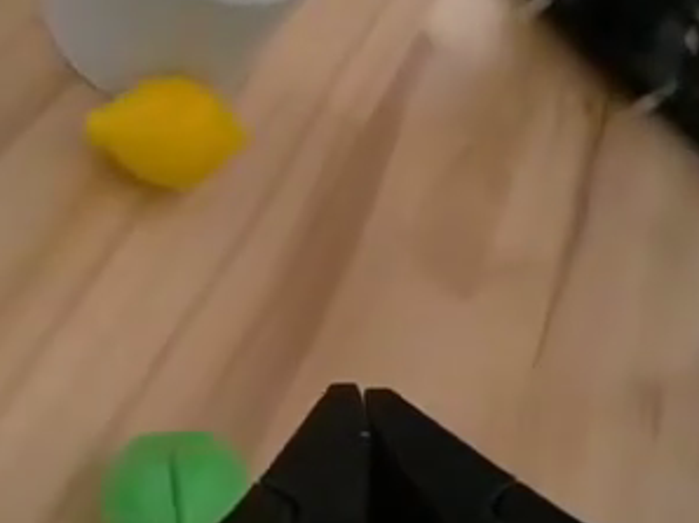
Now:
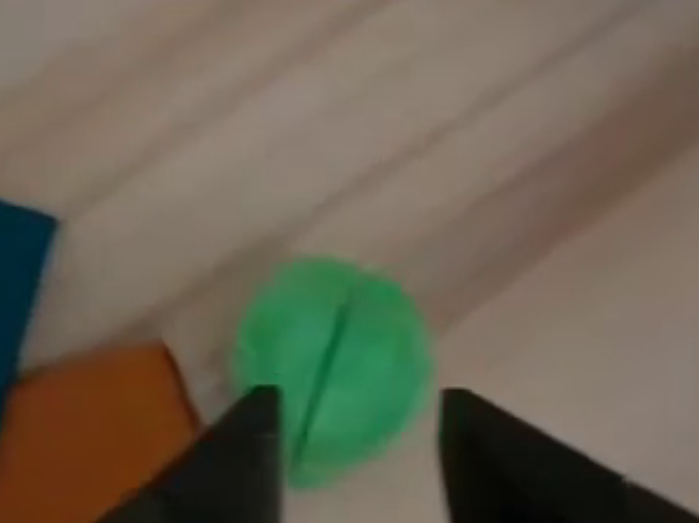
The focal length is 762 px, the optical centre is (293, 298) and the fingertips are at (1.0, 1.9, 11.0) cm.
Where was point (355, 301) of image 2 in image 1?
[176, 450]
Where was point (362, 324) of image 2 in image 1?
[187, 462]
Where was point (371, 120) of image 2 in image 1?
[130, 341]
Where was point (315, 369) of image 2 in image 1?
[171, 500]
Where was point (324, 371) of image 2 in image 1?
[176, 499]
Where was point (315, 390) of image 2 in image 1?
[176, 511]
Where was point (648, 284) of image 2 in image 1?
[368, 366]
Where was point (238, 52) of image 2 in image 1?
[17, 334]
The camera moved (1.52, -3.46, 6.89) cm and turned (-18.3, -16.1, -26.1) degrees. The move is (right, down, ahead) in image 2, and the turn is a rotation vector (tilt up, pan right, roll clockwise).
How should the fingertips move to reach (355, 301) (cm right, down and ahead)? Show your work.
Same point in image 1: (176, 450)
Lens distortion: small
Without the rotation = (176, 450) rotated by (18.3, 16.1, 26.1) degrees = (387, 193)
Parallax in y = 193 − 301 = -108 px
Pixels from centre = 193 − 298 = -105 px
Depth = (focal length × move down − pixels from centre × move ahead) / parallax = (762 × (-3.46) − (-105) × 6.89) / (-108) = (-2636.52 − (-723.45)) / (-108) = -1913.07 / (-108) = 17.7 cm
Right of the camera = (x − centre x) × depth / focal length = (355 − 293) × 17.7 / 762 = 1.4 cm
Down from the camera = (y − centre y) × depth / focal length = (301 − 298) × 17.7 / 762 = 0.1 cm
From the fingertips = (right, down, depth) − fingertips = (1.4, 0.1, 17.7) − (1.0, 1.9, 11.0) = (0.4, -1.8, 6.7) cm
Would closing now pinch that exact spot? no
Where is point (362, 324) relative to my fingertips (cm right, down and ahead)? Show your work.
Same point in image 1: (187, 462)
Lens distortion: small
Without the rotation = (187, 462) rotated by (18.3, 16.1, 26.1) degrees = (391, 208)
Parallax in y = 208 − 324 = -116 px
Pixels from centre = 208 − 298 = -90 px
Depth = (focal length × move down − pixels from centre × move ahead) / parallax = (762 × (-3.46) − (-90) × 6.89) / (-116) = (-2636.52 − (-620.1)) / (-116) = -2016.42 / (-116) = 17.4 cm
Right of the camera = (x − centre x) × depth / focal length = (362 − 293) × 17.4 / 762 = 1.6 cm
Down from the camera = (y − centre y) × depth / focal length = (324 − 298) × 17.4 / 762 = 0.6 cm
From the fingertips = (right, down, depth) − fingertips = (1.6, 0.6, 17.4) − (1.0, 1.9, 11.0) = (0.6, -1.3, 6.4) cm
Would closing now pinch that exact spot? no
